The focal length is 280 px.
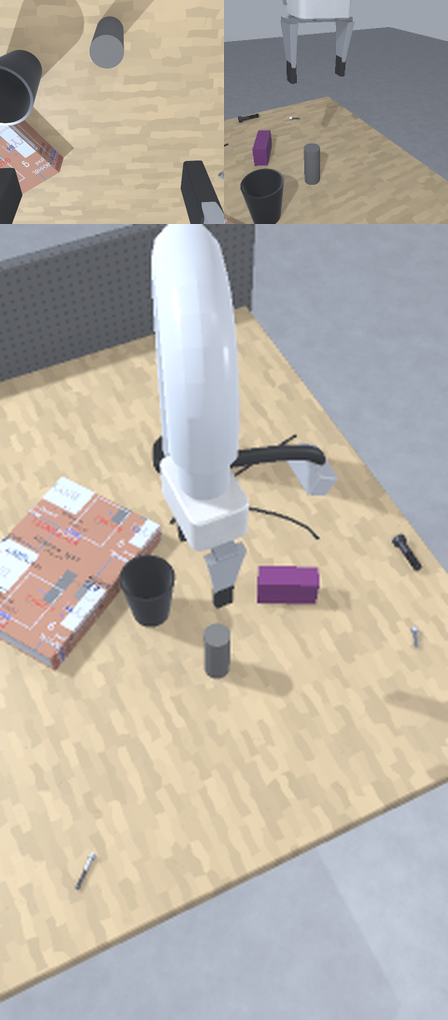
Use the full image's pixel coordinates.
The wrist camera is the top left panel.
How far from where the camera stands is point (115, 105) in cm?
37.1

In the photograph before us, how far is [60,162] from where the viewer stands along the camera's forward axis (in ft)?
1.329

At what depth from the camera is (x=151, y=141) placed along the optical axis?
0.398 meters

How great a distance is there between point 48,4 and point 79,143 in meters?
0.187

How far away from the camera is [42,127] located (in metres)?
0.392

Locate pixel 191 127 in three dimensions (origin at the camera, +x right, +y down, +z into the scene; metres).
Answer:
(0.109, 0.022, 0.385)

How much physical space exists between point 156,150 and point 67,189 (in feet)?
0.511

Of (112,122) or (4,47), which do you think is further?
(112,122)

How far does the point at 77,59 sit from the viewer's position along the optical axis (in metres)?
0.341

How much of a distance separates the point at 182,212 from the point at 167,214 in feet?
0.085

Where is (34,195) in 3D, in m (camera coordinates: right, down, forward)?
(-0.124, 0.134, 0.457)

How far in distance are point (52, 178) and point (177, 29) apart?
0.930 feet

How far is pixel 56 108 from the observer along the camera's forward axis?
37.6 centimetres

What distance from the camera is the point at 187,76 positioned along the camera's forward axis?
348 mm

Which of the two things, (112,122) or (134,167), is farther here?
(134,167)

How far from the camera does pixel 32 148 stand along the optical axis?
0.371 meters
